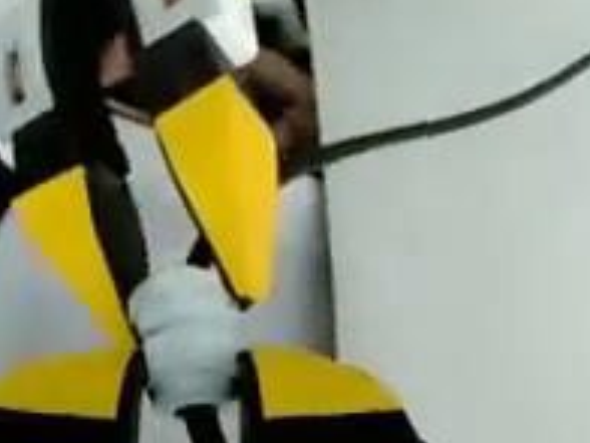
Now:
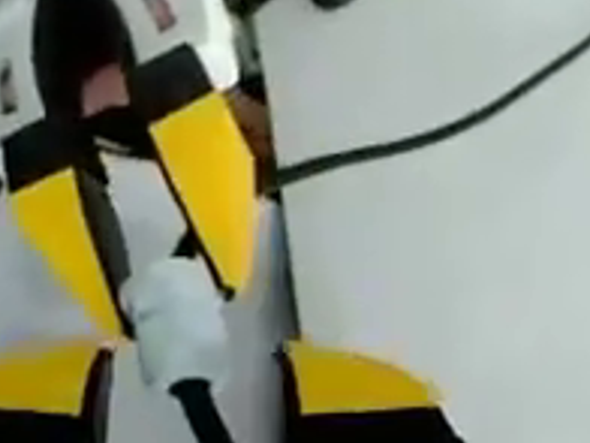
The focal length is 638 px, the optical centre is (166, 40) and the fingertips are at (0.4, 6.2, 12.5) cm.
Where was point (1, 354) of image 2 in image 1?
[36, 356]
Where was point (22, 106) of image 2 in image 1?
[31, 96]
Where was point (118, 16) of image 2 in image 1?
out of view
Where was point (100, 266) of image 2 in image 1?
[110, 271]
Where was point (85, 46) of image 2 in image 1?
[95, 22]
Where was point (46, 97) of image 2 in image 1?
[56, 84]
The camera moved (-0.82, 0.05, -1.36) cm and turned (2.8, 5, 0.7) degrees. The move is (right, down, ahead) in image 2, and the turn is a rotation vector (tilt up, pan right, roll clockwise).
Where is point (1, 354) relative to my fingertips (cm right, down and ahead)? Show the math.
In image 1: (36, 356)
Lens distortion: too large to triangulate
Depth ≈ 29.1 cm
Right of the camera ≈ -8.5 cm
Down from the camera ≈ 16.1 cm
Offset = (right, down, depth) - fingertips = (-8.5, 16.1, 29.1) - (0.4, 6.2, 12.5) = (-8.9, 9.9, 16.6) cm
Between the fingers? no
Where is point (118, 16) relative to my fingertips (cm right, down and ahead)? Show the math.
In image 1: out of view, so can't triangulate
Depth ≈ 18.4 cm
Right of the camera = (x - centre x) × depth / focal length = (118 - 166) × 18.4 / 638 = -1.4 cm
Down from the camera = (y - centre y) × depth / focal length = (16 - 40) × 18.4 / 638 = -0.7 cm
Offset = (right, down, depth) - fingertips = (-1.4, -0.7, 18.4) - (0.4, 6.2, 12.5) = (-1.8, -6.9, 5.9) cm
Between the fingers? no
